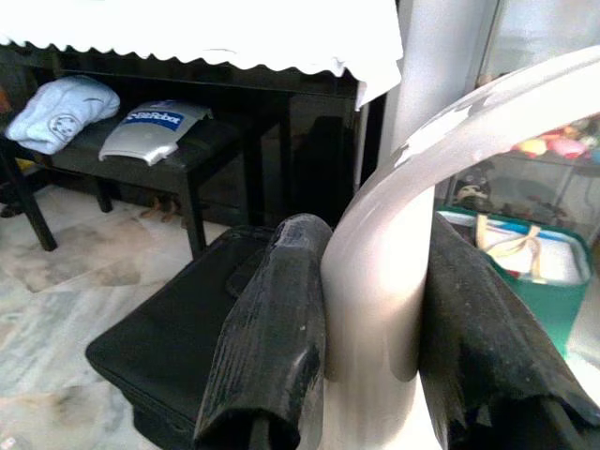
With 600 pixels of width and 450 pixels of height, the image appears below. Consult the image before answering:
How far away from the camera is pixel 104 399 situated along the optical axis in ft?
2.736

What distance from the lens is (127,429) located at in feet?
2.588

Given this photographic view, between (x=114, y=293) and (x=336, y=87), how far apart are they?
85.5 centimetres

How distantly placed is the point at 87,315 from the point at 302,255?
3.722 feet

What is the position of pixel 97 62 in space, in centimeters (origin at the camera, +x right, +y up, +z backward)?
(-44.5, 33.7, -80.4)

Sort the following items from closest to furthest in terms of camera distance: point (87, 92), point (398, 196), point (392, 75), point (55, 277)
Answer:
point (398, 196)
point (392, 75)
point (87, 92)
point (55, 277)

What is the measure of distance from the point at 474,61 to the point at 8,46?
1148 mm

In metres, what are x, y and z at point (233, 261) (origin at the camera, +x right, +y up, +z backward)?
(-0.162, -0.096, -0.871)

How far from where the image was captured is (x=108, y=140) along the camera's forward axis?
821 millimetres

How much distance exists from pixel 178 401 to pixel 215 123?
0.613 m

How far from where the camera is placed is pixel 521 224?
949 mm

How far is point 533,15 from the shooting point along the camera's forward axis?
34.44 inches

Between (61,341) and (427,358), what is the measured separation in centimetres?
111.9

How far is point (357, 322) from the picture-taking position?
0.067m

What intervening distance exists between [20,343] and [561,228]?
4.532 feet

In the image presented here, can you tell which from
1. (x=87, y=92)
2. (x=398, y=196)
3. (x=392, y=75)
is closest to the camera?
(x=398, y=196)

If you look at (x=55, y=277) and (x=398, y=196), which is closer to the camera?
(x=398, y=196)

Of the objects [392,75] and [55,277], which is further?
[55,277]

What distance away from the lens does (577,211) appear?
1024 mm

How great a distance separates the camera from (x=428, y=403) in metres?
0.068

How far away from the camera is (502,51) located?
0.938 m

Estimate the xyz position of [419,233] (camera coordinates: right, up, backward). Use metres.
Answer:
(0.019, -0.002, -0.062)
